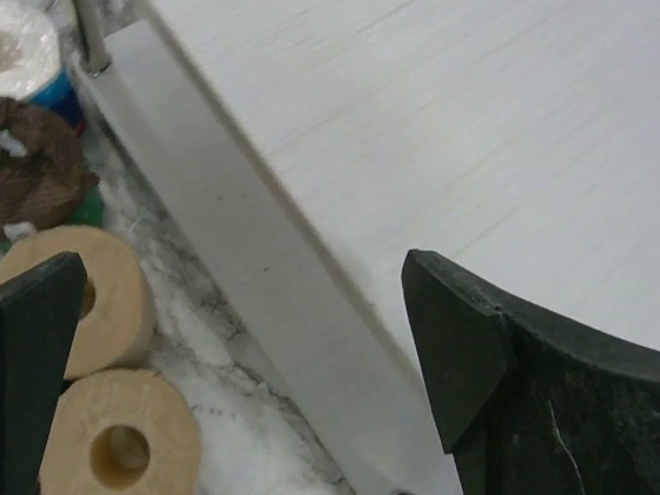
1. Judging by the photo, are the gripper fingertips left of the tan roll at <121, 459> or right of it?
Right
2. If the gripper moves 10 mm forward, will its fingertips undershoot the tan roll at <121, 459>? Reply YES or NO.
YES
